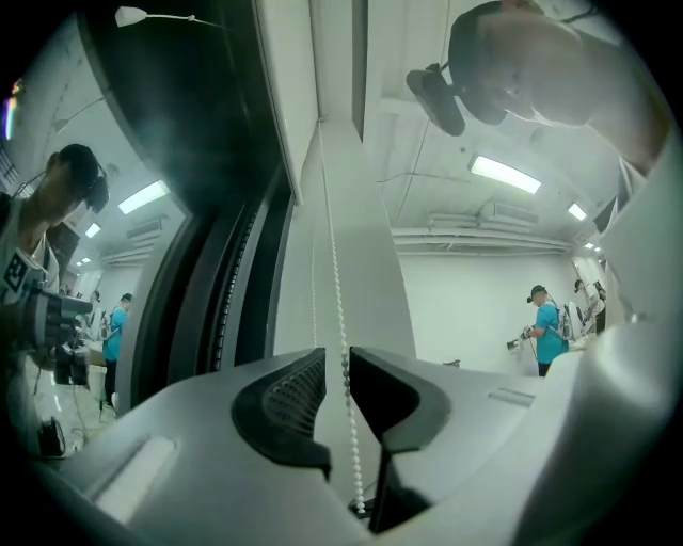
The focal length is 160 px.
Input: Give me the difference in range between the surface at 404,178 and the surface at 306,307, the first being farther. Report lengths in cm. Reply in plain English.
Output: 129.6cm more distance.
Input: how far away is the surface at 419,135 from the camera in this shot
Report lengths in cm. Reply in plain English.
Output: The depth is 113.3cm.
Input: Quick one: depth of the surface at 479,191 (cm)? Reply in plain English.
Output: 158.8cm, roughly.
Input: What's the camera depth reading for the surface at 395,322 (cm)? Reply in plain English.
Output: Roughly 25.4cm from the viewpoint.
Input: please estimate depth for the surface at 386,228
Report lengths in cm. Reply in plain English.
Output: About 34.7cm.
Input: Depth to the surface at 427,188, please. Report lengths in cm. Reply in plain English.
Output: 165.4cm or so.
